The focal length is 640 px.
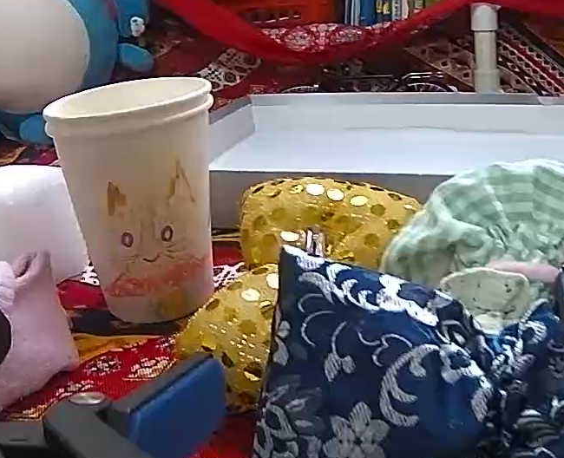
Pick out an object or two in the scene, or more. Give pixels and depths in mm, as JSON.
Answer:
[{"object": "blue pouch", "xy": [389, 390], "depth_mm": 165}, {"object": "white tray", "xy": [406, 139], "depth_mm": 505}]

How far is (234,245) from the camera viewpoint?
350mm

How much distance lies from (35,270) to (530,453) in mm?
188

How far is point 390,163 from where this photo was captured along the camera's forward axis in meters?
0.457

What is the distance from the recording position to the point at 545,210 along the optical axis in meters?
0.224

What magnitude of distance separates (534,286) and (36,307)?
185 millimetres

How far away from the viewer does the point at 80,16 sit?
0.607 metres

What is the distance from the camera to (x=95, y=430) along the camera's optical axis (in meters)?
0.084

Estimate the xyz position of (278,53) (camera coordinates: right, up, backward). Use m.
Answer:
(-0.006, 0.167, -0.608)

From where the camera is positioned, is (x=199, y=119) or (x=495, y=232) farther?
(x=199, y=119)

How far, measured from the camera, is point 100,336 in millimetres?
278

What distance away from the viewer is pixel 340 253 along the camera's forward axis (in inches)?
9.56

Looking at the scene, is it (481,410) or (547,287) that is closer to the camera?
(481,410)

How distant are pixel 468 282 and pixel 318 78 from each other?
1.471 feet

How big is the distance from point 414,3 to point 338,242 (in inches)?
17.51

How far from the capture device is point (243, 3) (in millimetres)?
639

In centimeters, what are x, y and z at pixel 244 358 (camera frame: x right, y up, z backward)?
(-1.3, -4.1, -20.5)

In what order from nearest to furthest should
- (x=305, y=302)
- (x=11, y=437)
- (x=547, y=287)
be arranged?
(x=11, y=437), (x=305, y=302), (x=547, y=287)
